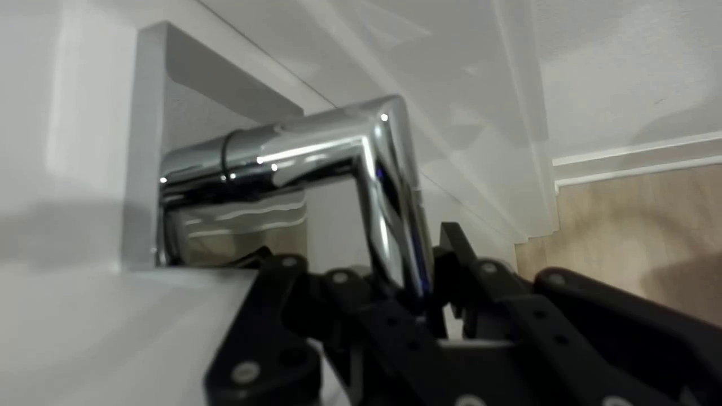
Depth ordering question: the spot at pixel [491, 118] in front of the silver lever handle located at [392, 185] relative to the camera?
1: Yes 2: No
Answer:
2
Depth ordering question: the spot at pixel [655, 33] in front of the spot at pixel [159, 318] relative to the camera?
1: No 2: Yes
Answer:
1
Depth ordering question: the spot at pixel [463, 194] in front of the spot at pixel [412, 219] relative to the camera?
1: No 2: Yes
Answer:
1
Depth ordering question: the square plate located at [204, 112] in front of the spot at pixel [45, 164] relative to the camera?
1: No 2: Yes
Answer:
1
